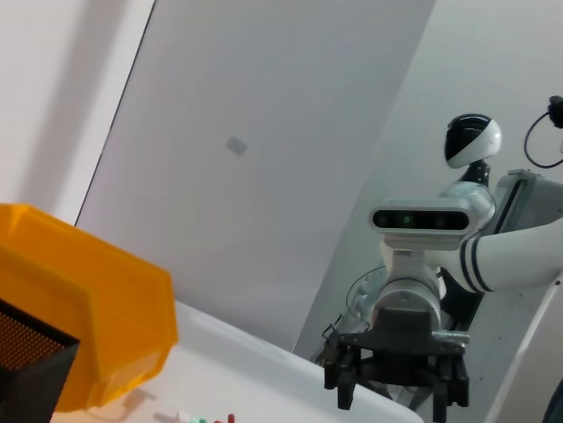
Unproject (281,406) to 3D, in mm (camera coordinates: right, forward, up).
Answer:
(0, 669, -227)

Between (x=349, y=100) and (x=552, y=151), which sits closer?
(x=349, y=100)

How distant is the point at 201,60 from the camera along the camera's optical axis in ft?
2.87

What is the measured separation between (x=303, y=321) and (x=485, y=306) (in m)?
1.27

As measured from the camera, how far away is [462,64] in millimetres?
2261

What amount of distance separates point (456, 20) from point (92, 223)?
6.004 ft

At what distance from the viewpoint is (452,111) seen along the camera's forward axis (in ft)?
7.41

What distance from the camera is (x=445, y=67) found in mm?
2262

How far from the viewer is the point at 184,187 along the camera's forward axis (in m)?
0.90

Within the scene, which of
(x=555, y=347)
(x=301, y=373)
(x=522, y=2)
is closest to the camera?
(x=301, y=373)

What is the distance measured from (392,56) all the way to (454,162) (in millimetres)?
1283

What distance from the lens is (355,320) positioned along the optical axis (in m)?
1.99

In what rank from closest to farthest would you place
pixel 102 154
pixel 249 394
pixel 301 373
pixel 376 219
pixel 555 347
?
pixel 376 219 < pixel 249 394 < pixel 301 373 < pixel 102 154 < pixel 555 347

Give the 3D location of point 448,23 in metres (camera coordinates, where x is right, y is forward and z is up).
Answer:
(0.648, 2.264, 0.733)

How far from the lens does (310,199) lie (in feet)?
2.90

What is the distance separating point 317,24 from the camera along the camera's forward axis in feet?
2.81

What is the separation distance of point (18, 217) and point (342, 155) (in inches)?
18.43

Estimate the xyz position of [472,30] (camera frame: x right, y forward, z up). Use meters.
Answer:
(0.737, 2.261, 0.702)

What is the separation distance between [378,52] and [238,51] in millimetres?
209

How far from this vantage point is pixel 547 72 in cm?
225.1

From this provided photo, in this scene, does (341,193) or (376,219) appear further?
(341,193)

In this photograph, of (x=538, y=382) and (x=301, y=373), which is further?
(x=538, y=382)

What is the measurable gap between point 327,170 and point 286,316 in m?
0.24
